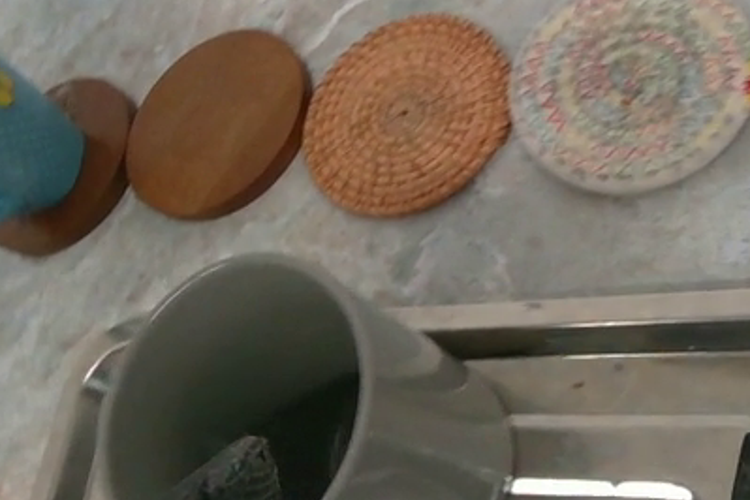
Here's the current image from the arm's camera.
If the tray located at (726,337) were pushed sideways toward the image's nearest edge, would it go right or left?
right
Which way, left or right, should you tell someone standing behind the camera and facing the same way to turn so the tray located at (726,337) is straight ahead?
right
